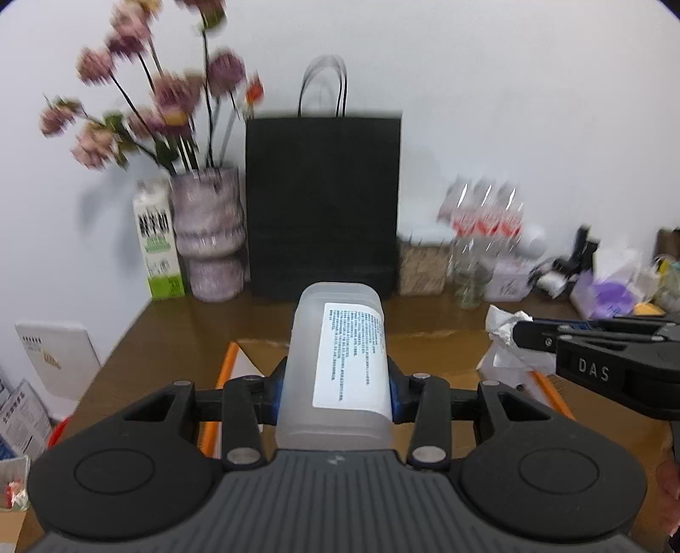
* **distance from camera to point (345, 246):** 0.54 meters
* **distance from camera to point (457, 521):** 0.04 meters
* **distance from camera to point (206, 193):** 0.48 meters
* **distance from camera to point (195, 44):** 0.46 meters
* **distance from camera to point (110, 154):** 0.36 meters
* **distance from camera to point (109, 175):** 0.55 meters
